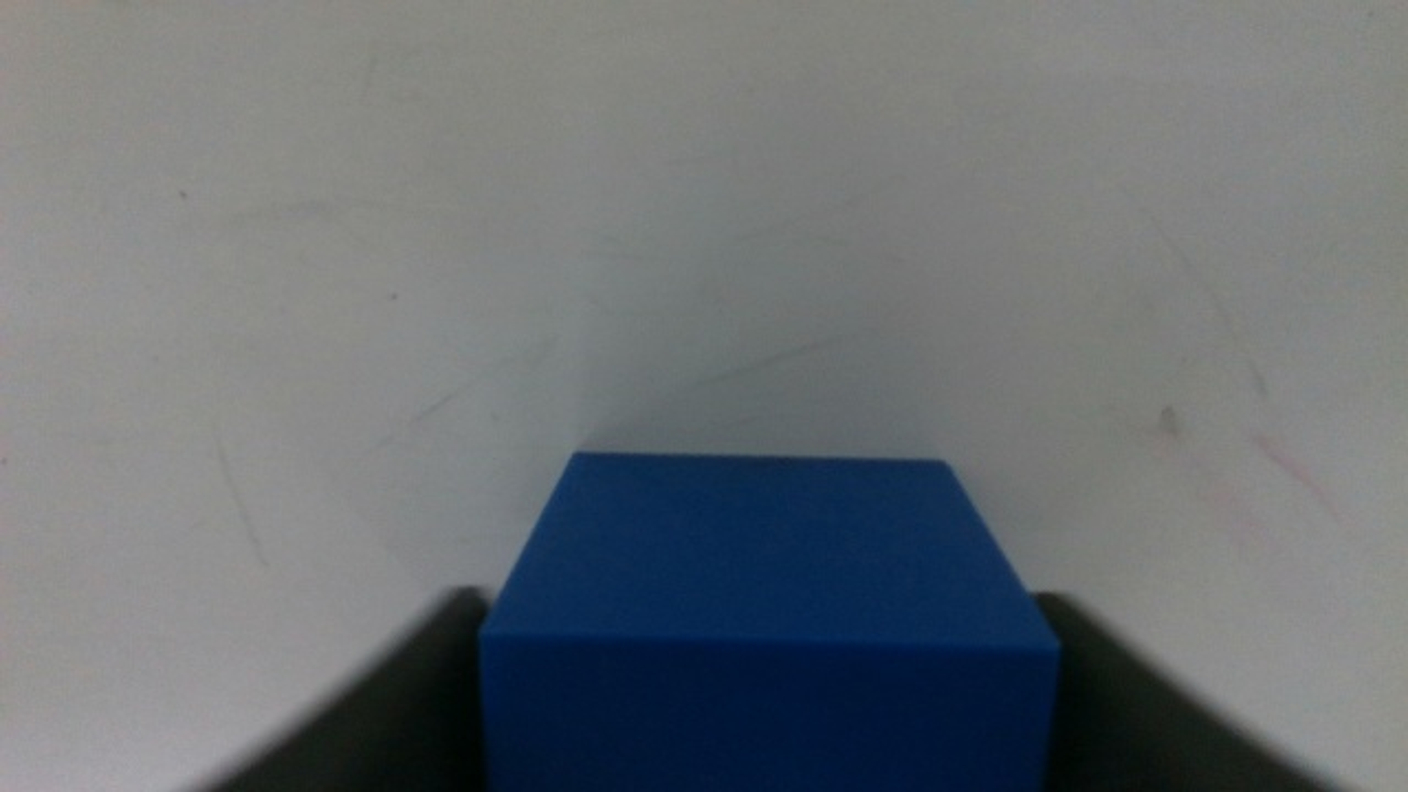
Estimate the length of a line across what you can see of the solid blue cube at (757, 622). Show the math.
Physical size ≈ 5.3 cm
Edge pixels: (487, 622), (1043, 622)
Apparent size = 1043 − 487 = 556 px
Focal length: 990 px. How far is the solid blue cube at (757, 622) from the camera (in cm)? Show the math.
Depth = focal length × physical size / apparent size = 990 × 5.3 / 556 = 9.4 cm
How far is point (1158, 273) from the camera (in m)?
0.13
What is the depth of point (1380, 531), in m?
0.14
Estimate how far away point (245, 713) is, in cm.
14.9
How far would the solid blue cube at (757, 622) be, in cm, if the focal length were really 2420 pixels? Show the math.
Depth = focal length × physical size / apparent size = 2420 × 5.3 / 556 = 23.1 cm
